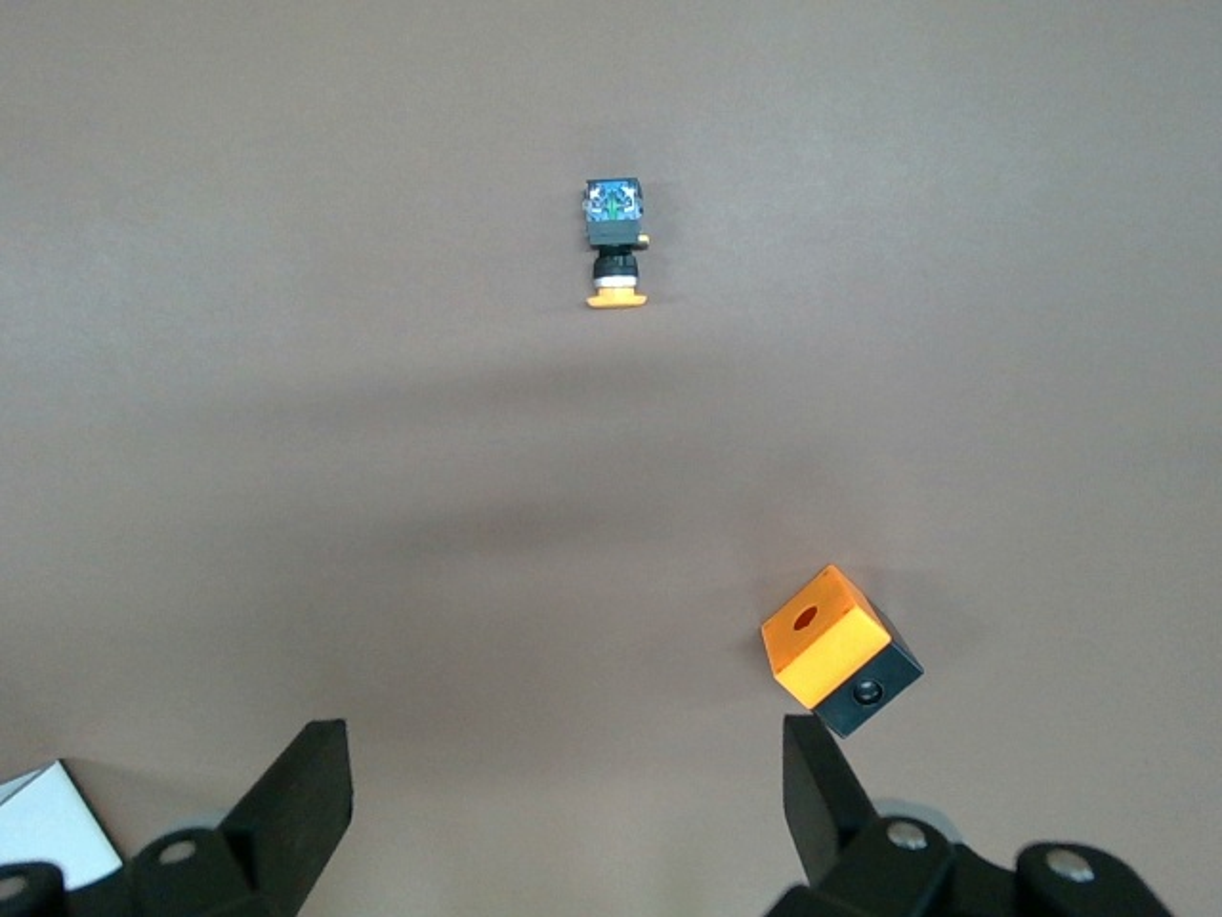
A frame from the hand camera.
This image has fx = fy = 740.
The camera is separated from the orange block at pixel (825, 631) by 18.5 in.
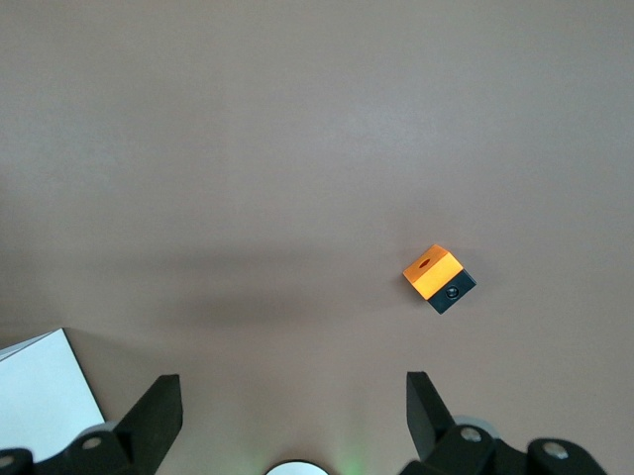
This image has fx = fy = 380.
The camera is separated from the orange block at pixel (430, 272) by 21.9 in.
